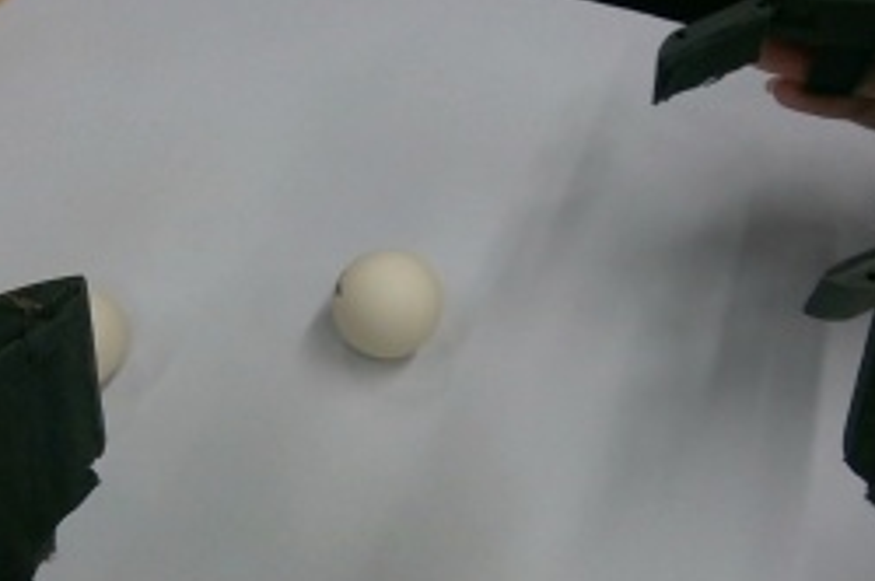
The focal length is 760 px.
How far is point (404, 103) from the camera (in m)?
0.379
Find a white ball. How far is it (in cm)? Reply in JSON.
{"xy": [390, 288], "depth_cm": 26.5}
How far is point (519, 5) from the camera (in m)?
0.433
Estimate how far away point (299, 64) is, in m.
0.394
